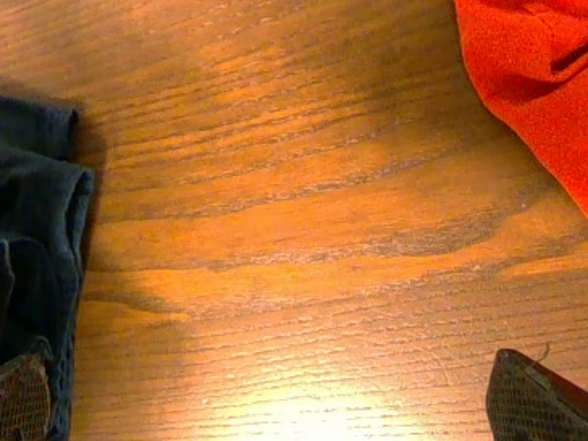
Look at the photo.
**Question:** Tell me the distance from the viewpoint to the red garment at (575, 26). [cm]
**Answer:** 19.9 cm.

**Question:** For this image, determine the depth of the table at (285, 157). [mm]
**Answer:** 240 mm.

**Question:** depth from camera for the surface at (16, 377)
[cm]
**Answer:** 8.2 cm.

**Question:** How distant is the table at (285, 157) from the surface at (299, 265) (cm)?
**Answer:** 5.0 cm.

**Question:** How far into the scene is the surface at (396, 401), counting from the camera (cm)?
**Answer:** 22.2 cm.

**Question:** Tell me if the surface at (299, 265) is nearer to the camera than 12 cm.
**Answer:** No.

